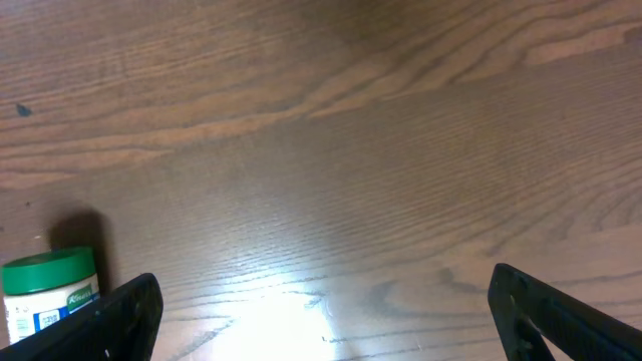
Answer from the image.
please estimate depth for the surface at (428, 252)
(in m)
Answer: Measured from the camera, the surface at (428, 252) is 0.33 m away.
The surface at (485, 206) is how far from the camera? (in m)
Answer: From where the picture was taken, the surface at (485, 206) is about 0.33 m away.
Using depth, how far is the surface at (384, 241) from the surface at (102, 142)? (in m)
Answer: The Euclidean distance from the surface at (384, 241) to the surface at (102, 142) measures 0.30 m.
Please tell me the depth of the surface at (603, 51) as seen from the camera. (in m)
Answer: The estimated depth of the surface at (603, 51) from the camera is 0.32 m.
Give an estimate of the distance between the surface at (603, 51) and the surface at (409, 271). (in m)
Answer: The direct distance between the surface at (603, 51) and the surface at (409, 271) works out to 0.29 m.
So how far away from us is the surface at (384, 241) in this picture? (in m)
Answer: From the viewpoint of this photo, the surface at (384, 241) is 0.33 m away.
